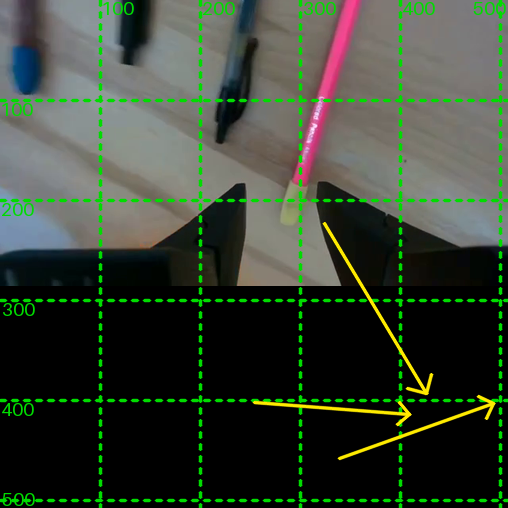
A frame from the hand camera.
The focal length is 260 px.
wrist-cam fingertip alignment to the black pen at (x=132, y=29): Left by 0.074 m, then up by 0.067 m
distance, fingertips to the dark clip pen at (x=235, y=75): 0.063 m
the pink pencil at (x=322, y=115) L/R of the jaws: Right
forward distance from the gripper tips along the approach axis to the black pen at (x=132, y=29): 0.047 m
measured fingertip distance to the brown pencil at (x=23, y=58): 0.154 m
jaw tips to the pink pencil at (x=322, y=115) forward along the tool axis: 0.033 m
